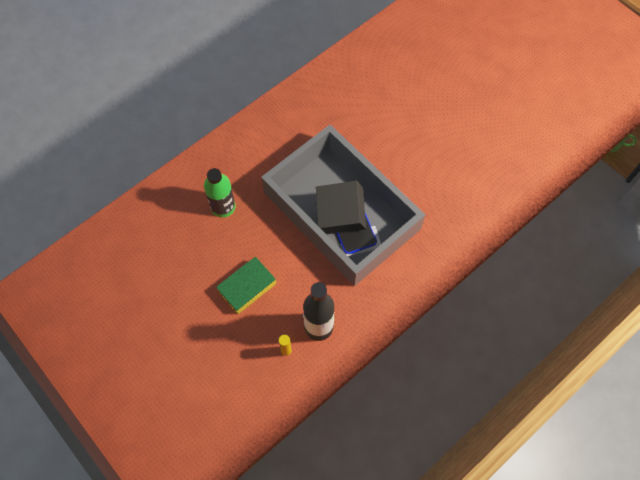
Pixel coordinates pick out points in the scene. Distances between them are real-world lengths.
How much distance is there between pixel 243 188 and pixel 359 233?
0.284m

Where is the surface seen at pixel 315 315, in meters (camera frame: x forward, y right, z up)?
(1.325, -0.008, -0.141)

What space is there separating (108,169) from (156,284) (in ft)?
4.096

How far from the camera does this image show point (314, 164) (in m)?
1.626

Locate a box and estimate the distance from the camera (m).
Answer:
(340, 207), 1.495 m

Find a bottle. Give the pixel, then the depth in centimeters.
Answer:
(318, 313), 131.9 centimeters

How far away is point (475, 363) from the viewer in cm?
233.9

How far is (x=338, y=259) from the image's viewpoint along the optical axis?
147.6 cm

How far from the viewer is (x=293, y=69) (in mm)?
2808

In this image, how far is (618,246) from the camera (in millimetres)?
2505

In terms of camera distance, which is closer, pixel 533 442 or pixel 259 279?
pixel 259 279

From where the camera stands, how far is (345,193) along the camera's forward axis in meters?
1.498

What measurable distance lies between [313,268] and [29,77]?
1834mm

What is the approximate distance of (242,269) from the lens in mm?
1497

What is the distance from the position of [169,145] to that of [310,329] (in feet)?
4.849

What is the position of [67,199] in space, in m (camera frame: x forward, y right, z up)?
(2.580, -0.917, 0.147)

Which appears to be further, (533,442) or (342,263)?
(533,442)

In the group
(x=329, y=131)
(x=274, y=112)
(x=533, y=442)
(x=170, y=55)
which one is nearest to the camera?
(x=329, y=131)

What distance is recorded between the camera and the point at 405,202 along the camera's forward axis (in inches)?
59.35
